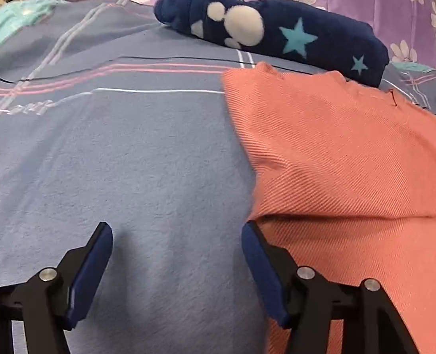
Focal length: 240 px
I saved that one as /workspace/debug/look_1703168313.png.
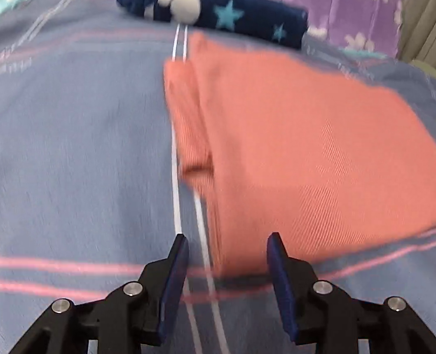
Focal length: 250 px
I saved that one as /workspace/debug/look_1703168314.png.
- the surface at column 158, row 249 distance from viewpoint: 12.5 cm
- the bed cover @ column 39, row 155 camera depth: 14.5 cm
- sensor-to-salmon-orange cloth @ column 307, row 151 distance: 18.3 cm
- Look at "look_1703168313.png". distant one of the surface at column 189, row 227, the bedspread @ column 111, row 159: the bedspread @ column 111, row 159
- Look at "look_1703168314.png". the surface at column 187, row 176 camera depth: 15.9 cm
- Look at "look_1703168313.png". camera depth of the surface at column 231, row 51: 29.3 cm
